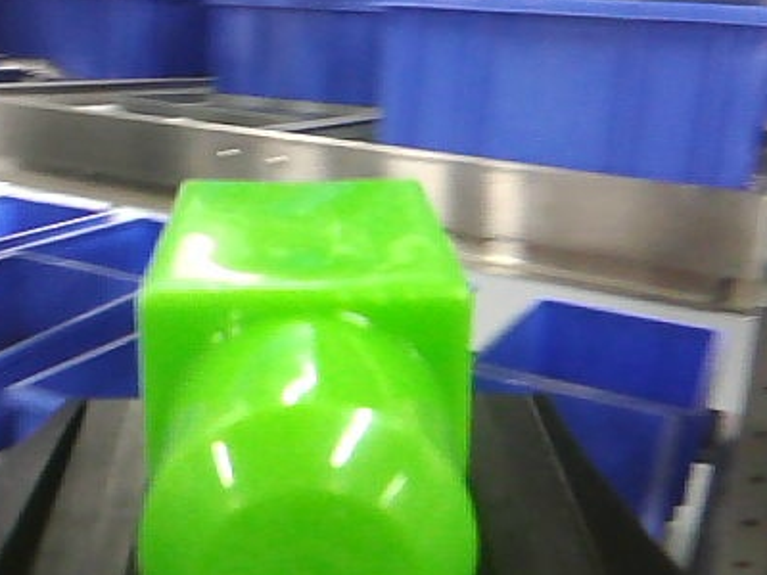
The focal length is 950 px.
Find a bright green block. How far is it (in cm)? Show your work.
Position in the image: (305, 328)
Edges: (146, 436), (470, 436)
Apparent size = 470 - 146 = 324 px
Real size ≈ 3.2 cm
Depth = focal length × real size / apparent size = 950 × 3.2 / 324 = 9.4 cm
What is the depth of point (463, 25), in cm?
94.1
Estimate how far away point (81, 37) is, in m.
1.529
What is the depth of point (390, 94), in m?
1.004
